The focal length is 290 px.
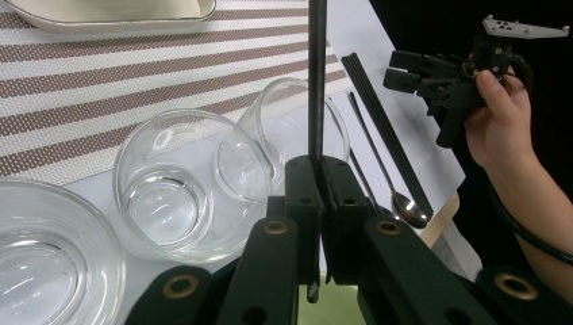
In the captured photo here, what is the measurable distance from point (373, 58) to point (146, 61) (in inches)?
12.71

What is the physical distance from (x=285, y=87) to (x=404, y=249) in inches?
5.87

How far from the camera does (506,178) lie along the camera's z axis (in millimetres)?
352

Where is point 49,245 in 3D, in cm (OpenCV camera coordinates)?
(-12.9, 4.6, 15.8)

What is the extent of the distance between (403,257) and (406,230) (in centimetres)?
1.2

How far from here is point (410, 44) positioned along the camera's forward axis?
21.07 inches

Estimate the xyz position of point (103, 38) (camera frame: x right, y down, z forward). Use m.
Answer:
(-0.134, -0.091, 0.213)

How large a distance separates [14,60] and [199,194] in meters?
0.140

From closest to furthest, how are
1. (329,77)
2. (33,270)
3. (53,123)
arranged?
(33,270), (53,123), (329,77)

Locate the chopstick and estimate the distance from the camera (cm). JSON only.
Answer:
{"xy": [315, 81], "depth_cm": 9.6}

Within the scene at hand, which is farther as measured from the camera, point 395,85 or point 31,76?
point 395,85

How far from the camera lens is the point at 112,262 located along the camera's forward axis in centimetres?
11.7

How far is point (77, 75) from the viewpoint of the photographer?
19.6 cm

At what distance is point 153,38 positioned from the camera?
237 millimetres

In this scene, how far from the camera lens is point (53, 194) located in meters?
0.106

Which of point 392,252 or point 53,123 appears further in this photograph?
point 53,123

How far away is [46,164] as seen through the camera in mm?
172

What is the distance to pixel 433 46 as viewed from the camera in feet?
1.701
